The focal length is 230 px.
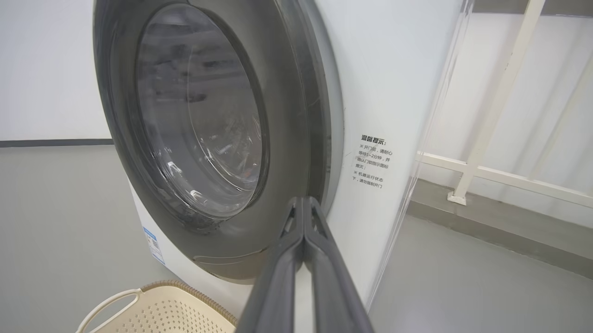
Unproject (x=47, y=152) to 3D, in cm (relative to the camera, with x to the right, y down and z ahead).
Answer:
(-135.3, -7.4, 116.1)

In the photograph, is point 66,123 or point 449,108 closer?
point 449,108

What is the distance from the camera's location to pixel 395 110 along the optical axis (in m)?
0.17

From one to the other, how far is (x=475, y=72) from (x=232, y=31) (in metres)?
0.87

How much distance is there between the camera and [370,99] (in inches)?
6.85

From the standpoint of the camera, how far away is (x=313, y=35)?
0.16 metres

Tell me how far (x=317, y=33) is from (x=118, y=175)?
121.3cm

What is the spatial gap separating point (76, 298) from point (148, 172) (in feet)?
1.39

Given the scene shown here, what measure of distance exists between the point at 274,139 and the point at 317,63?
66 mm

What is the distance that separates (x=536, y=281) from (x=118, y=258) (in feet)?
4.23

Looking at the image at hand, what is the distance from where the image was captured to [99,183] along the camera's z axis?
952 mm

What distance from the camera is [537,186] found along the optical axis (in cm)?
72.2

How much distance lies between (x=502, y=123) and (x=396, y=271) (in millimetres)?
605

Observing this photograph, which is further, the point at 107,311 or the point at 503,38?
the point at 503,38

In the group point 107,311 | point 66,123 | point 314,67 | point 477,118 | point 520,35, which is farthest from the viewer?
point 66,123

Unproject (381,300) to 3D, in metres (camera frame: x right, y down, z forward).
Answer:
(0.221, 0.349, 0.574)

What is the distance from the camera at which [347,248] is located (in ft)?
0.75

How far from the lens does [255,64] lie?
0.17 metres

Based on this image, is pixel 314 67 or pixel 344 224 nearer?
pixel 314 67

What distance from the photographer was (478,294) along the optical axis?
24.47 inches

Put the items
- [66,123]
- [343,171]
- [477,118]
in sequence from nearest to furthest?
[343,171], [477,118], [66,123]

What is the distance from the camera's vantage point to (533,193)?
0.76 meters

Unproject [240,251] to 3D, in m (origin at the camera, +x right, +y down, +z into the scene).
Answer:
(-0.064, 0.100, 0.262)
